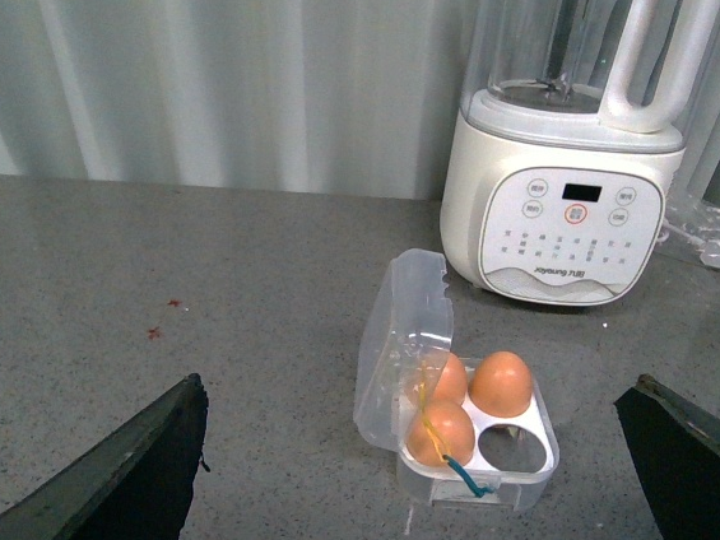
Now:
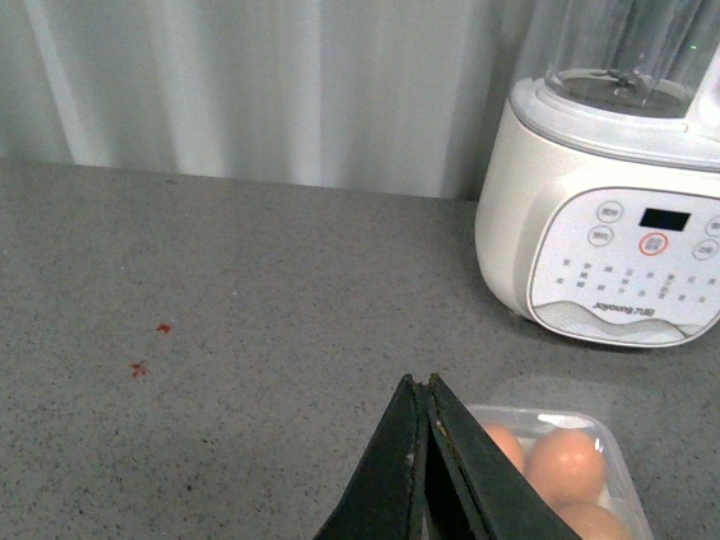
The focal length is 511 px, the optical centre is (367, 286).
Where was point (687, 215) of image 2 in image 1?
[599, 188]
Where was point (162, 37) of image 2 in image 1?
[167, 65]
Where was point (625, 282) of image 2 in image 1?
[557, 248]
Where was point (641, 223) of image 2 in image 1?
[564, 196]
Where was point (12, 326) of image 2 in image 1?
[45, 304]
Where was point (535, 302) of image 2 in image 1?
[486, 270]
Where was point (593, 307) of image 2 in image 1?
[534, 271]
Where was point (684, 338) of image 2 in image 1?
[613, 296]
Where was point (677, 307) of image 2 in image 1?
[603, 268]
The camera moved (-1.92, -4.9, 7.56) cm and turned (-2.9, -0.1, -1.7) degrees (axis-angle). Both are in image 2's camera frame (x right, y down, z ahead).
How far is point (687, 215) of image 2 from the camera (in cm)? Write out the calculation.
Match in image 1: (599, 188)
Lens distortion: small
Without the rotation = (599, 188) rotated by (2.9, 0.1, 1.7) degrees = (606, 168)
Shift in x = 606 - 687 = -81 px
Pixels from centre = 606 - 367 = 239 px
Depth = (focal length · move right - pixels from centre · move ahead) / shift = (511 · (-1.92) - 239 · 7.56) / (-81) = (-981.12 - 1806.84) / (-81) = -2787.96 / (-81) = 34.4 cm
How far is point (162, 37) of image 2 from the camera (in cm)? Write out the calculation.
Match in image 1: (167, 65)
Lens distortion: small
Without the rotation = (167, 65) rotated by (2.9, 0.1, 1.7) degrees = (170, 28)
Shift in y = 28 - 37 = -9 px, too small to triangulate
Depth by eye ≈ 56.6 cm
